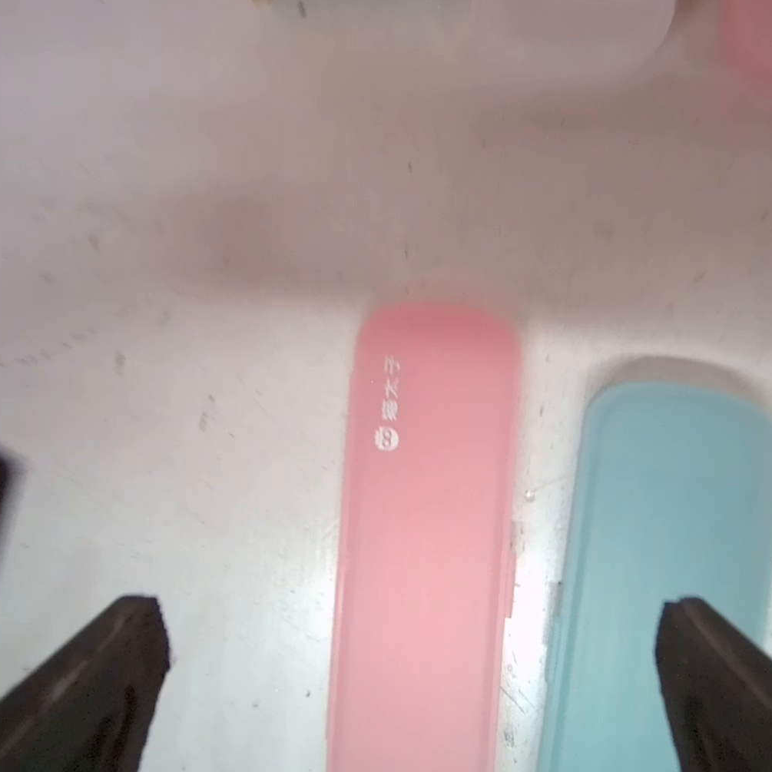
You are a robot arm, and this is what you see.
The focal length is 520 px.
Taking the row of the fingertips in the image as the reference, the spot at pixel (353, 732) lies below it.
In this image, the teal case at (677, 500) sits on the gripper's right.
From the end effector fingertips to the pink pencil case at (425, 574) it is 14.2 centimetres.
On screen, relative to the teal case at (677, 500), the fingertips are lower.
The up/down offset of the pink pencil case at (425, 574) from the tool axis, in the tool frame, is 10.3 centimetres down.
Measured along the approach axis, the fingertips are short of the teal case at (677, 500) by 10.1 centimetres.
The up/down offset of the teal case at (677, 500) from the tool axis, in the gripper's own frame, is 6.4 centimetres down.
